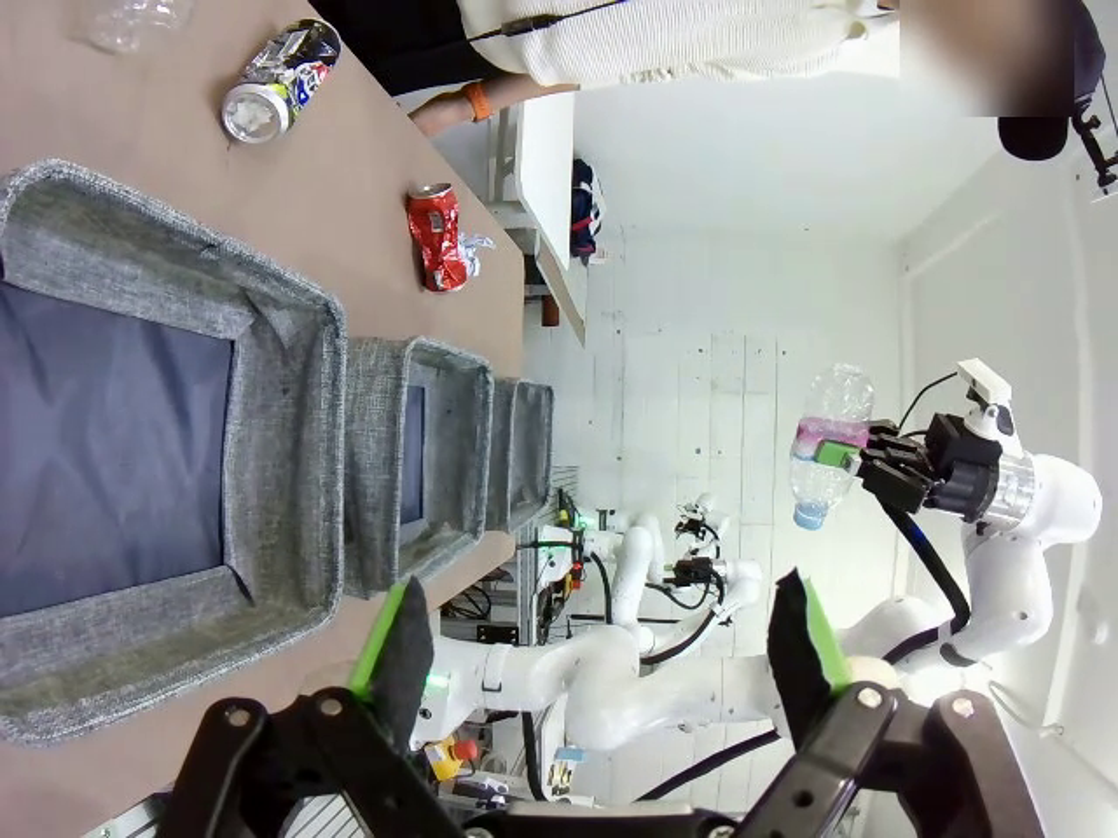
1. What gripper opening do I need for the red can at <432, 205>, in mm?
Around 49 mm, I'd say.
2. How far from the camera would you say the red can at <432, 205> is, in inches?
I'd estimate 26.5 in.
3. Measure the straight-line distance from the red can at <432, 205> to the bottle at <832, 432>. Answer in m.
That's roughly 0.484 m.
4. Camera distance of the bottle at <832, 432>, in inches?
Looks like 20.6 in.
